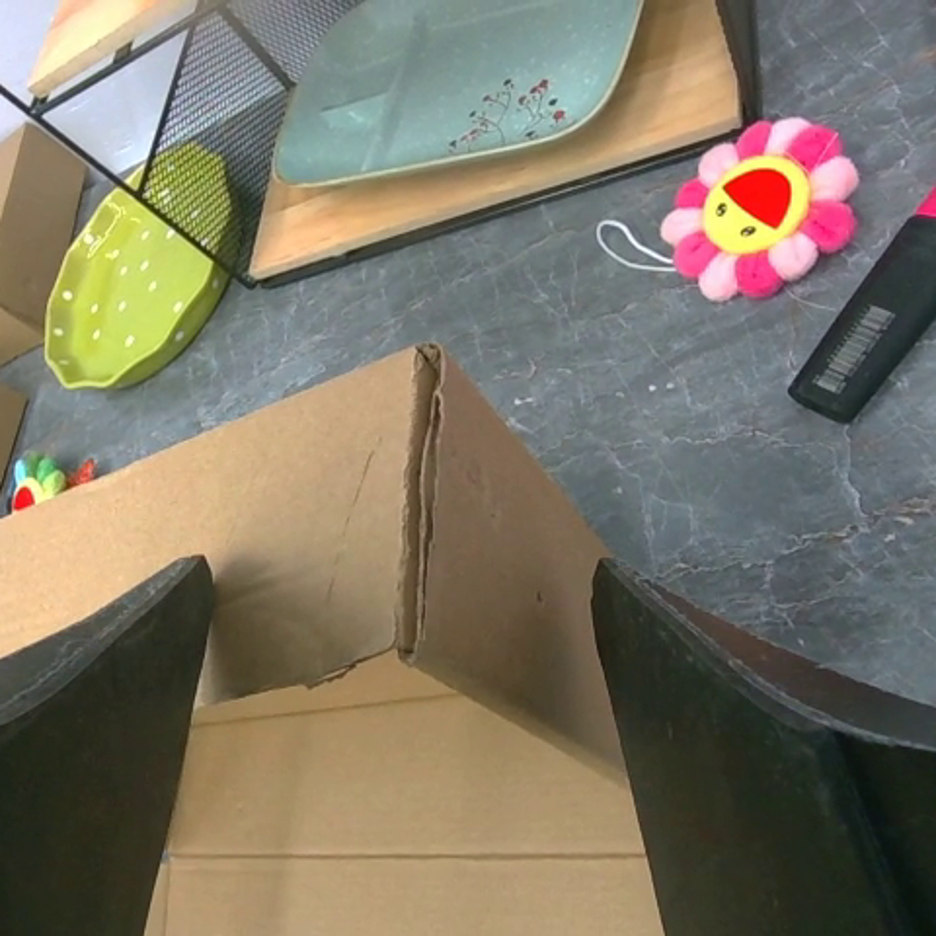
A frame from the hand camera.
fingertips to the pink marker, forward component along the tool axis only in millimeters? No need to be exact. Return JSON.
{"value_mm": 135}
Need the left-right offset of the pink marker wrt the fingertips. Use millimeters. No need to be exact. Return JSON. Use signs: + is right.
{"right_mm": 175}
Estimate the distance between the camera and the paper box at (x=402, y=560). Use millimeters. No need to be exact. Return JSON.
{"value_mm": 125}
